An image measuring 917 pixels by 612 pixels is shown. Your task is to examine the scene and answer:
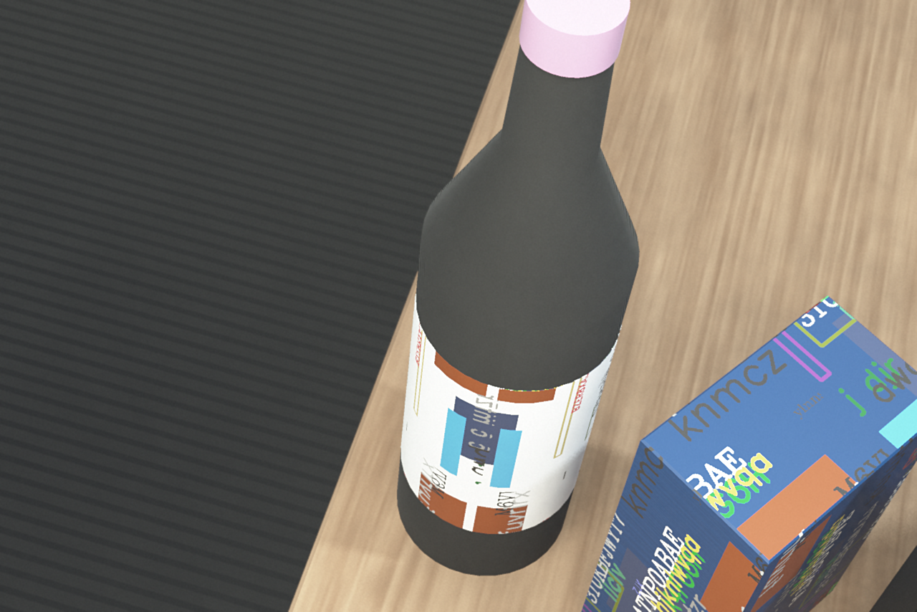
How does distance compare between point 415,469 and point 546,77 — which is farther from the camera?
point 415,469

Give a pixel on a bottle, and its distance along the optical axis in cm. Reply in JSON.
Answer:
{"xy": [519, 307], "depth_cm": 50.7}

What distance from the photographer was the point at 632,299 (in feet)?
2.48

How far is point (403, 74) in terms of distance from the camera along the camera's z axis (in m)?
1.84

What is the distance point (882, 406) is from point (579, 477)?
186 millimetres

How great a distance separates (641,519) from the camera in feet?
1.82

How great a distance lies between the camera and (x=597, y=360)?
54.6 centimetres

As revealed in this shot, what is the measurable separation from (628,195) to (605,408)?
13.0 cm

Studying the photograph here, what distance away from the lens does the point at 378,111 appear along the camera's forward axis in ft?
5.90

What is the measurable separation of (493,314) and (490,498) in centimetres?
12.0

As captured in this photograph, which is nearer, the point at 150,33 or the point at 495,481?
the point at 495,481

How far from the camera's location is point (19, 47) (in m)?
1.81

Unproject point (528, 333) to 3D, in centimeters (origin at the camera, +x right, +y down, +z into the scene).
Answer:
(2.3, 0.9, 51.2)

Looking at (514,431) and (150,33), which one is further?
(150,33)

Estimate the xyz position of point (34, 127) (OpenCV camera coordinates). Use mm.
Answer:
(-479, -202, 1744)

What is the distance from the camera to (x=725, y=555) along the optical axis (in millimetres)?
522

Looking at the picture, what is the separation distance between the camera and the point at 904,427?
1.760 feet

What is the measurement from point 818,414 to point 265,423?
1.06m
